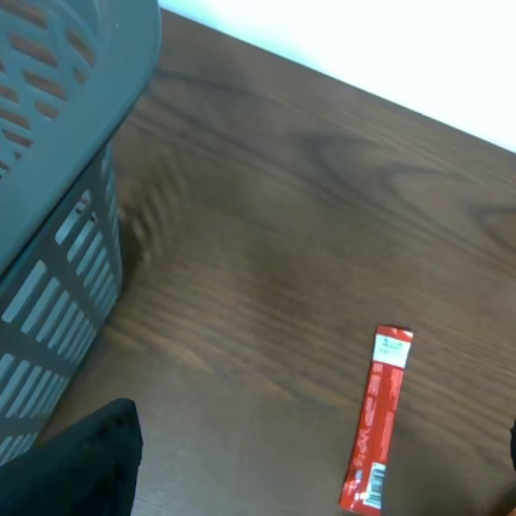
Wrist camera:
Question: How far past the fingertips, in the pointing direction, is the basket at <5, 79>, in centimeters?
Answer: 19.4 centimeters

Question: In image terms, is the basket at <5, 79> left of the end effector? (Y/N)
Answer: Y

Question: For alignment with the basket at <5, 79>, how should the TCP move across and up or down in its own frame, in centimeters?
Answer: left: 17.3 centimeters / up: 5.0 centimeters

